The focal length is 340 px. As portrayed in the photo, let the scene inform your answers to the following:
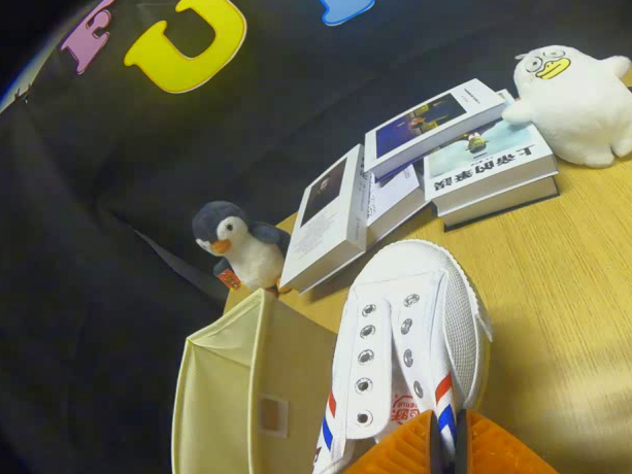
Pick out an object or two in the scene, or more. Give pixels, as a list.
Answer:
- cream fabric storage box (223, 412)
- white canvas shoe (408, 341)
- small penguin toy (241, 246)
- white duck plush (581, 104)

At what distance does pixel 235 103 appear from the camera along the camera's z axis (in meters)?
0.668

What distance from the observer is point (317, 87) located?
1.980ft

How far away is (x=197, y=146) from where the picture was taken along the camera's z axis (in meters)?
0.757

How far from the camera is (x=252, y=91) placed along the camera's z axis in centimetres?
64.4

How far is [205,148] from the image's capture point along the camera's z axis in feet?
2.477
